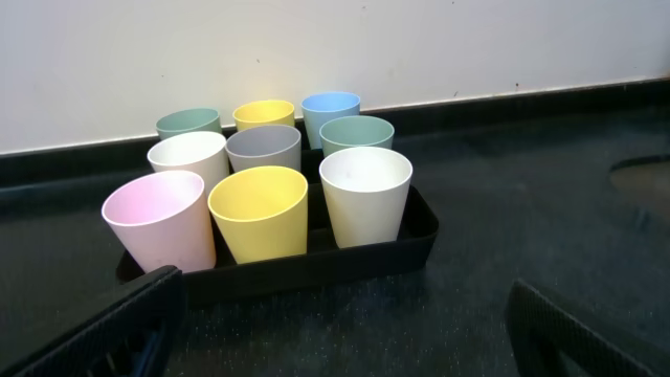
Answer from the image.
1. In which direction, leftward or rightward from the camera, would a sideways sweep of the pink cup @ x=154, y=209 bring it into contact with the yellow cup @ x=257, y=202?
Rightward
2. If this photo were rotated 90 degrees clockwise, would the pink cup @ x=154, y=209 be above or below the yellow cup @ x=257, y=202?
Above
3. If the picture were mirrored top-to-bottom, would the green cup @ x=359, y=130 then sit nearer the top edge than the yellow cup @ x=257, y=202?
No
